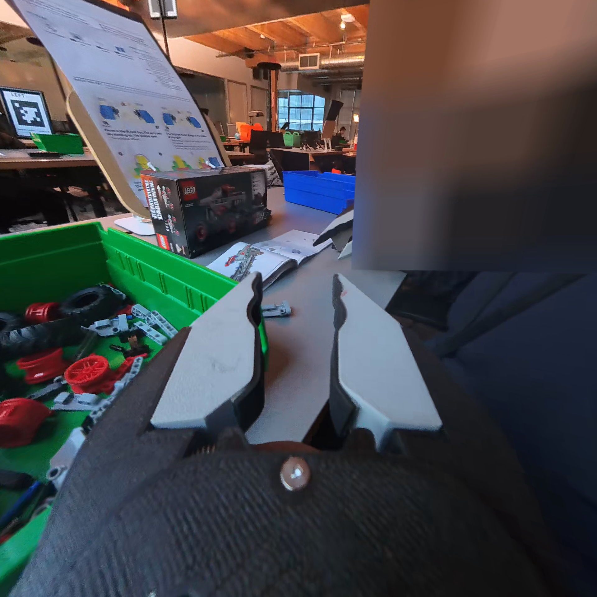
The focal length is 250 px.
does the camera sit more than 5 centimetres from point 144,411
Answer: yes
Is it point 42,297 or point 33,348 that's closer to the camera? Reply in plain English.
Answer: Of point 42,297 and point 33,348, nearest the camera position is point 33,348.
Is point 589,419 or is point 529,375 the farther one from the camera? Reply in plain English.
Answer: When point 589,419 and point 529,375 are compared by camera distance, the farther is point 529,375.
For point 234,13 and point 45,1, whose distance to the camera is larger? Reply in plain English.
Answer: Checking point 234,13 against point 45,1, the farther from the camera turns out to be point 234,13.
